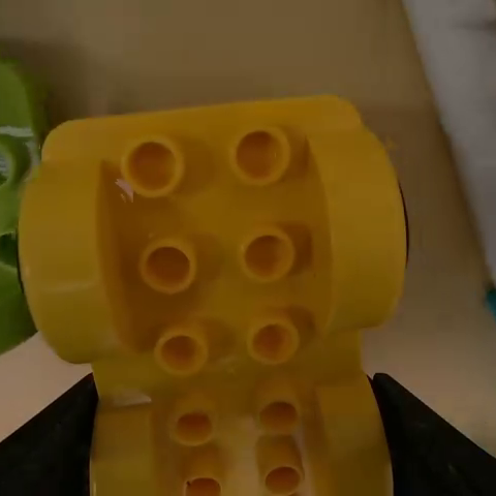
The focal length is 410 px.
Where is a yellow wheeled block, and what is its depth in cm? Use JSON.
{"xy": [212, 250], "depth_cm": 6.8}
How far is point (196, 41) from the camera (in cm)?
8.4
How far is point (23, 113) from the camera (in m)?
0.073
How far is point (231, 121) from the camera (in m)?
0.066
